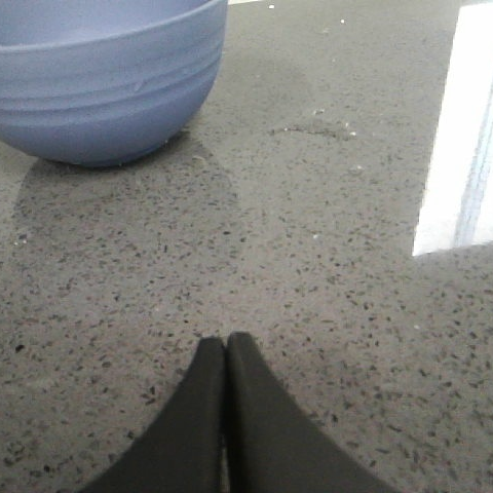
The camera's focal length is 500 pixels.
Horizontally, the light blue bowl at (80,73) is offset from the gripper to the left.
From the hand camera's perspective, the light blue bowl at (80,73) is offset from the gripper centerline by 61 millimeters up.
